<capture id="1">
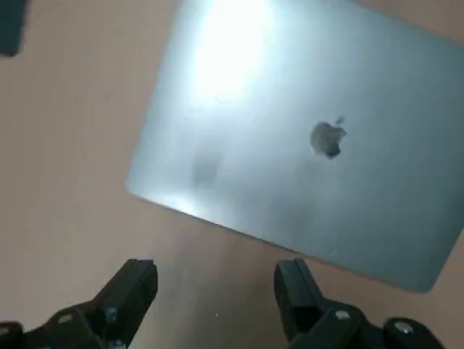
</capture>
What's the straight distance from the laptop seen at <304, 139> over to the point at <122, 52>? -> approximately 17.5 cm
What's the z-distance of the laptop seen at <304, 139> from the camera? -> approximately 24.7 cm
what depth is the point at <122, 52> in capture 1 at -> approximately 24.1 cm
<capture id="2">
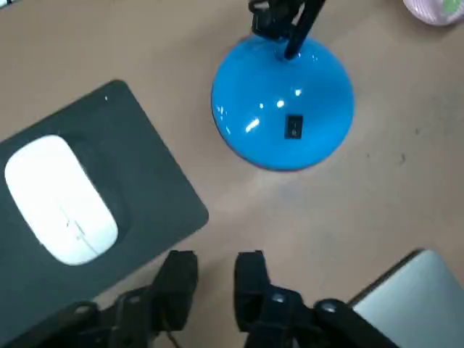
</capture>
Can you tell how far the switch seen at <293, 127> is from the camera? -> approximately 23.9 cm
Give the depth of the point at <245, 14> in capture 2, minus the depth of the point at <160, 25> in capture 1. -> 5.0 cm
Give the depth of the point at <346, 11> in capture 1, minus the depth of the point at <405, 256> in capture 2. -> -3.7 cm
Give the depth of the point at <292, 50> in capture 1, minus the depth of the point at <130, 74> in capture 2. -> -3.7 cm
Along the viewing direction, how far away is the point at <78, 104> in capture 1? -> approximately 24.7 cm
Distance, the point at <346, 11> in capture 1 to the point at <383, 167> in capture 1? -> approximately 13.6 cm
